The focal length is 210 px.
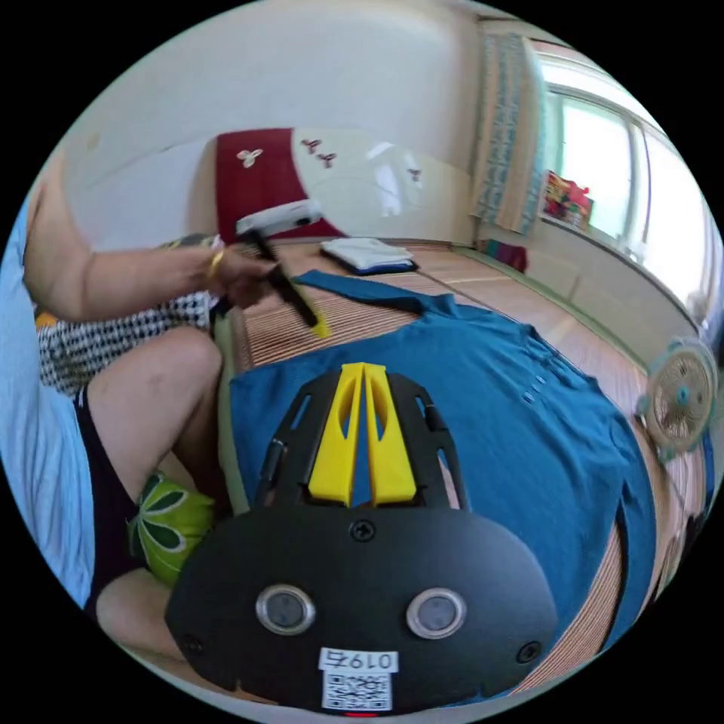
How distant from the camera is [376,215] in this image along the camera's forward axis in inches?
43.53

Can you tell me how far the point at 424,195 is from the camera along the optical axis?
3.857ft

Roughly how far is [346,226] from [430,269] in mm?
546

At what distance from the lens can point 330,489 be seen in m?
0.060

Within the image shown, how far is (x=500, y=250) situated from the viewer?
1.467 meters

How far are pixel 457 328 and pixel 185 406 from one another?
0.640 meters

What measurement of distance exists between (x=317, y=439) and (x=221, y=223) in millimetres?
1181

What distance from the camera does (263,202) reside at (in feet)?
2.540

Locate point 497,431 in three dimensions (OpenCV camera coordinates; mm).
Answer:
(218, 102, 302)

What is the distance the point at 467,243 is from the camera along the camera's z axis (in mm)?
1634

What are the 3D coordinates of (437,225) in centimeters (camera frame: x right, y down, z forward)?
(55.6, -110.8, 136.2)

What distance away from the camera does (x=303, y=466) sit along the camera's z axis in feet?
0.215

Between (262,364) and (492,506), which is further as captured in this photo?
(262,364)

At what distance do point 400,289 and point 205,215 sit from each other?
1.022 metres

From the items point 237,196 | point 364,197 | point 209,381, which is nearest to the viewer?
point 209,381

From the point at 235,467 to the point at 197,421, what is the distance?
174mm

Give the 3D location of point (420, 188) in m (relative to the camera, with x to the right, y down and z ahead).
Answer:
(0.382, -1.260, 1.132)

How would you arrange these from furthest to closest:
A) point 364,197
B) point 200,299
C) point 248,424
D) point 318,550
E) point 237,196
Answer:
1. point 364,197
2. point 237,196
3. point 200,299
4. point 248,424
5. point 318,550

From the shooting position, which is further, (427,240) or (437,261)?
(427,240)

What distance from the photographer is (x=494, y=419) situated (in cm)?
31.9

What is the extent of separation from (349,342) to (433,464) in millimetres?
402

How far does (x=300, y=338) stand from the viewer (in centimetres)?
45.9

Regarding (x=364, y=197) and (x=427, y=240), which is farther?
(x=427, y=240)
